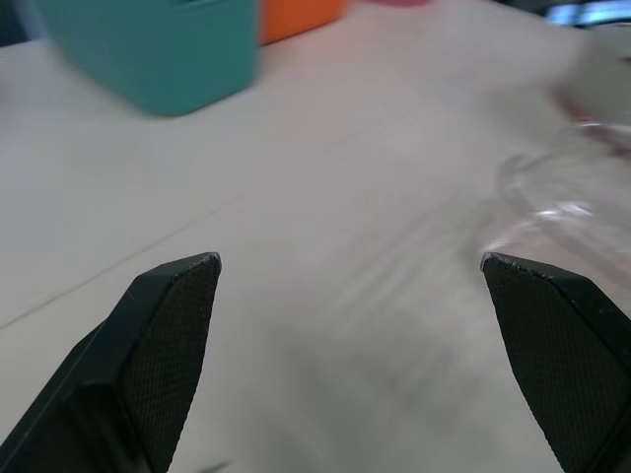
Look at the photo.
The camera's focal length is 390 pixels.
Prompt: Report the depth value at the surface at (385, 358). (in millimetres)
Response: 212 millimetres

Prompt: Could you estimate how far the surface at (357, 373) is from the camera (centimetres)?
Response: 20.3 centimetres

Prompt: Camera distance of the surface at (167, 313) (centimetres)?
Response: 7.0 centimetres

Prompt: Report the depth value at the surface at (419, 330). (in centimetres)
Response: 22.7 centimetres

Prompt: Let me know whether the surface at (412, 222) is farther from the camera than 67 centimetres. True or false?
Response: false

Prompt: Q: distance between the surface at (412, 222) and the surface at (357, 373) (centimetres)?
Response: 12.8 centimetres

